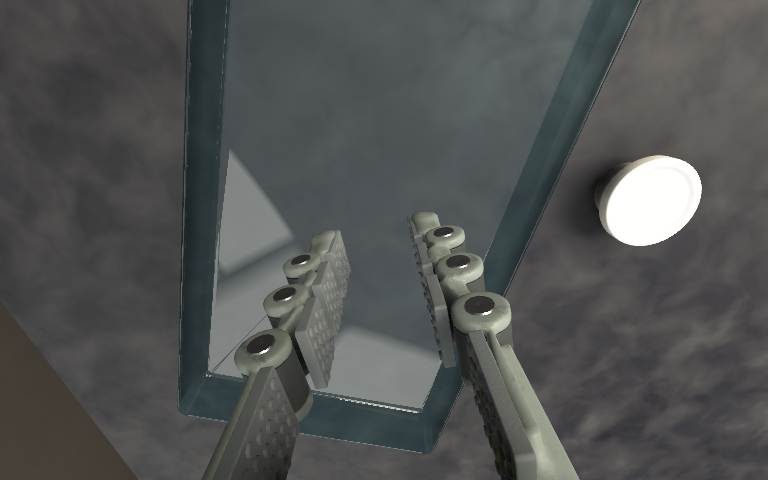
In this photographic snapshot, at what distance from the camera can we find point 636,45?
0.747ft

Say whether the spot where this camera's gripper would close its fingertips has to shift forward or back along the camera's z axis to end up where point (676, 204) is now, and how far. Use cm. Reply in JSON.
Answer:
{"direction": "forward", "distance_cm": 8.7}

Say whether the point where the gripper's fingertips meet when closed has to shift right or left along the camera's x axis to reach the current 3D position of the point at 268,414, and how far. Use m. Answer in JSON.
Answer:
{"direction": "left", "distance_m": 0.024}

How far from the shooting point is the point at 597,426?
14.59 inches

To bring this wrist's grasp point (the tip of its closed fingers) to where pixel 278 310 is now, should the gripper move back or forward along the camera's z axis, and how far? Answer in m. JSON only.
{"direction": "back", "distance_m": 0.038}

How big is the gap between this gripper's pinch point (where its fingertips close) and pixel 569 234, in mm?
198

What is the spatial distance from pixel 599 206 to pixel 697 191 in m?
0.06

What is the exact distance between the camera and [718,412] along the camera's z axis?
0.36 m

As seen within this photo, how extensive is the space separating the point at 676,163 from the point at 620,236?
54 millimetres

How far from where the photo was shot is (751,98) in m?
0.24

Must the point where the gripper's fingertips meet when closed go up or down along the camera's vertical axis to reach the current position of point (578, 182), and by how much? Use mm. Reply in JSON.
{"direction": "up", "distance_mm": 52}

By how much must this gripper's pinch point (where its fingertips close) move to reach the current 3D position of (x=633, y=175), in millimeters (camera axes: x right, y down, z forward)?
(160, -50, 77)

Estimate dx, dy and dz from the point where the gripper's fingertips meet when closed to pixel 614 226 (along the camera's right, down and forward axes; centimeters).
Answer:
(15.7, -1.9, 9.1)

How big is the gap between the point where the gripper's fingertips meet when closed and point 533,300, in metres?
0.21

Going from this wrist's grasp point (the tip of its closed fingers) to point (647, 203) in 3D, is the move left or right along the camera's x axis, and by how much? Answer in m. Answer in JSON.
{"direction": "right", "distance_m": 0.175}

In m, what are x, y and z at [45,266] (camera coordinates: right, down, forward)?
(-0.271, 0.021, 0.288)

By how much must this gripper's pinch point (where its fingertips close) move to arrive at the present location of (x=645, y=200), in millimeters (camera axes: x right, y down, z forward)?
(174, -36, 86)

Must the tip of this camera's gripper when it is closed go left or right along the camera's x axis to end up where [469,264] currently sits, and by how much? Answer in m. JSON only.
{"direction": "right", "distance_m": 0.029}

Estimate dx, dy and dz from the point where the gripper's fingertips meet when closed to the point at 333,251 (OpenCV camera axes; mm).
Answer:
(-18, -5, -3)

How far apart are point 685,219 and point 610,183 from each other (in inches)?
2.25
